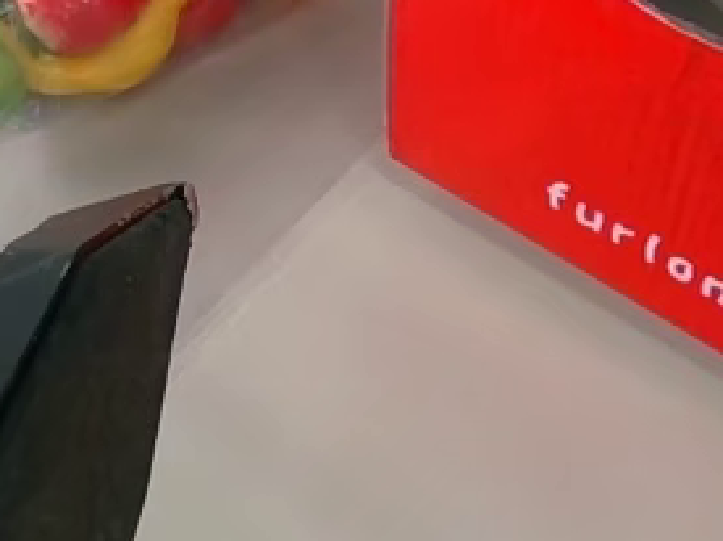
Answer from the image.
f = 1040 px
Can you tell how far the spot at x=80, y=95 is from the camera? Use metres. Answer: It's roughly 0.315 metres from the lens.
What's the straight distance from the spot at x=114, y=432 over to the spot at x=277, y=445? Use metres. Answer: The distance is about 0.162 metres.
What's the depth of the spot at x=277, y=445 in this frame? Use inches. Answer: Roughly 9.6 inches from the viewpoint.
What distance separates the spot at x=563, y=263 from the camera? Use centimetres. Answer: Around 26.2 centimetres.
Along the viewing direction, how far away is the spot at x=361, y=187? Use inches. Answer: Maybe 11.2 inches.
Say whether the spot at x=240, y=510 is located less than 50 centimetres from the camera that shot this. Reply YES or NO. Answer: YES
